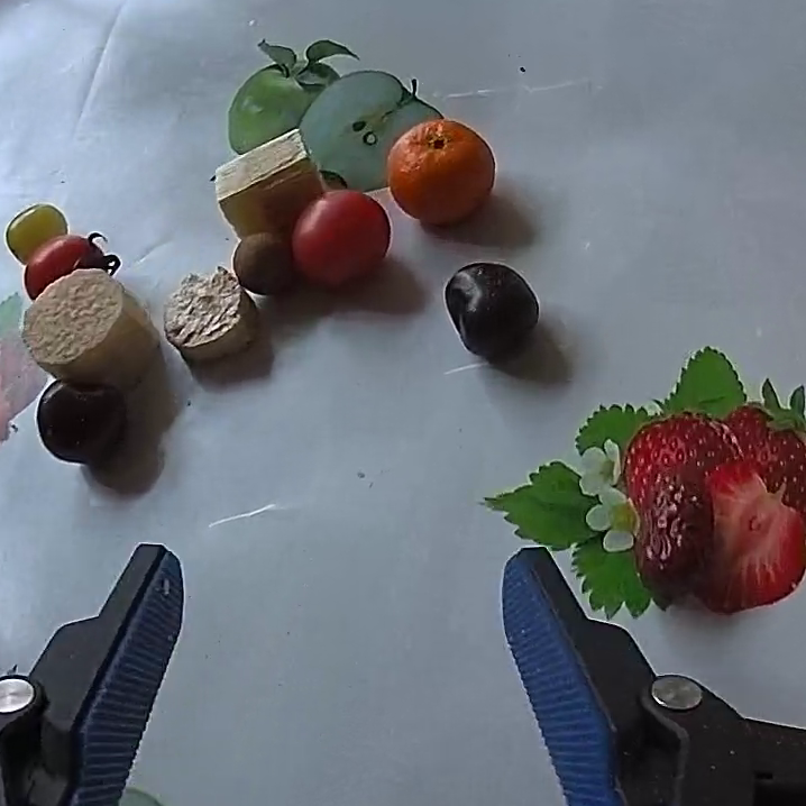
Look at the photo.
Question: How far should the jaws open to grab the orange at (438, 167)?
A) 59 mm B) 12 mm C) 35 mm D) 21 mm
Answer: C

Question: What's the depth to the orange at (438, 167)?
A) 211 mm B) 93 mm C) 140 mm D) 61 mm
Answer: A

